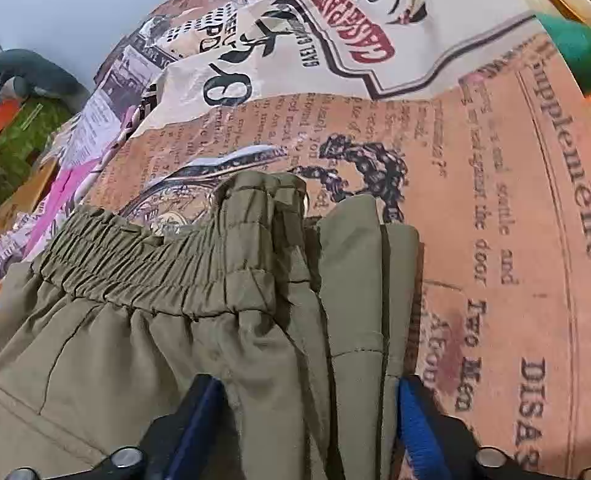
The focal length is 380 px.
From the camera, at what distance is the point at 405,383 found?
0.104 meters

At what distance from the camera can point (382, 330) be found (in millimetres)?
117

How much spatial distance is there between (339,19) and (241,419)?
39.4cm

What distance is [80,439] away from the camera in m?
0.118

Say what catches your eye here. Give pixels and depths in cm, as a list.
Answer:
- elastic waistband (145, 261): 17.2 cm

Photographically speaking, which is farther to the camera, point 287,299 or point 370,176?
point 370,176

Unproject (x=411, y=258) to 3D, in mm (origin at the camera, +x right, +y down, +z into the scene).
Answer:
(44, 6, 139)

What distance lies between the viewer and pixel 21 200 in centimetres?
74.5

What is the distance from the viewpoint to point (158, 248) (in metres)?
0.177

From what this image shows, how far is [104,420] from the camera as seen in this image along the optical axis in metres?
0.120

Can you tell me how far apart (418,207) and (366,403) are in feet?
0.322

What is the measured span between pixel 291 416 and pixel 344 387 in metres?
0.019

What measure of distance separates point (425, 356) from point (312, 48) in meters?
0.269

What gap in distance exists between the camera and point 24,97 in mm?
1277

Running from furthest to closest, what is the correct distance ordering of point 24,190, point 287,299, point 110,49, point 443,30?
1. point 110,49
2. point 24,190
3. point 443,30
4. point 287,299

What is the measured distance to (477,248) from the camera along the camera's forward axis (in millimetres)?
145

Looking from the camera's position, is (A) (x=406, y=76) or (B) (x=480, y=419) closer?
(B) (x=480, y=419)

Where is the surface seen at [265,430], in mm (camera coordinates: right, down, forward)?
(-9, 55, 101)
